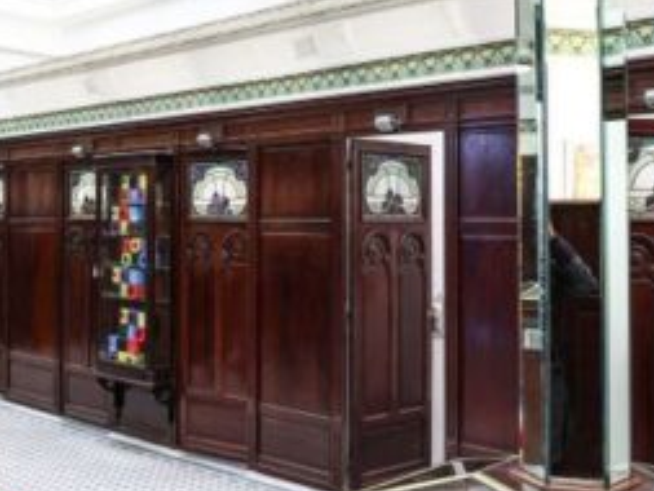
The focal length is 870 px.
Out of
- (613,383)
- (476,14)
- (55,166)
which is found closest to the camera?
(613,383)

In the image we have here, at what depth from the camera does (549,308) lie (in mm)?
1738

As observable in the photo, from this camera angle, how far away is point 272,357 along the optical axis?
5.97m

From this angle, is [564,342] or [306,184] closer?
[564,342]

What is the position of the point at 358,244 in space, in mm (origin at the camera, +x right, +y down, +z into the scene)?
(176, -1, 5496)

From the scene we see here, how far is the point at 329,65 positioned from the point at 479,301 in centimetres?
193

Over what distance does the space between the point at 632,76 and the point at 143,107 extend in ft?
13.5

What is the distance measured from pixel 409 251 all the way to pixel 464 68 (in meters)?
1.26

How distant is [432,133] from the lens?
225 inches

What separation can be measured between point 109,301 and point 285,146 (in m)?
2.12

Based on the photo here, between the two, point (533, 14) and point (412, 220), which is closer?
point (533, 14)

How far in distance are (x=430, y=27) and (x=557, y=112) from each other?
149 inches

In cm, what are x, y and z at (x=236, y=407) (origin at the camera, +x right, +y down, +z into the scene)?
(-67, 117, 615)

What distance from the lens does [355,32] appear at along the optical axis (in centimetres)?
565

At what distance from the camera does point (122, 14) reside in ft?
22.0

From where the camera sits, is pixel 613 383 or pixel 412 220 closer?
pixel 613 383

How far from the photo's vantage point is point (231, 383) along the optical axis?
6.18 meters

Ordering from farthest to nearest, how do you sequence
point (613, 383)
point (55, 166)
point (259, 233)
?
point (55, 166)
point (259, 233)
point (613, 383)

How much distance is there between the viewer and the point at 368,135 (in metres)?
5.65

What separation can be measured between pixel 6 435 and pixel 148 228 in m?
2.01

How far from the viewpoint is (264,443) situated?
595 centimetres

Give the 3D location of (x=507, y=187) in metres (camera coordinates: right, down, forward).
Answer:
(1.03, -0.33, 5.11)

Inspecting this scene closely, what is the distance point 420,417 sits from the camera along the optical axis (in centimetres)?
597
